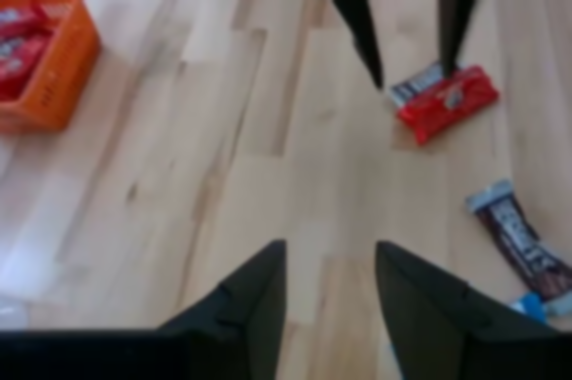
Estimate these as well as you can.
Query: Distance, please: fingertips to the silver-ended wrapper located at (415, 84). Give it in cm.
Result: 25 cm
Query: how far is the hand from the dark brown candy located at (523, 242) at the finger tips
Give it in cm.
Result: 18 cm
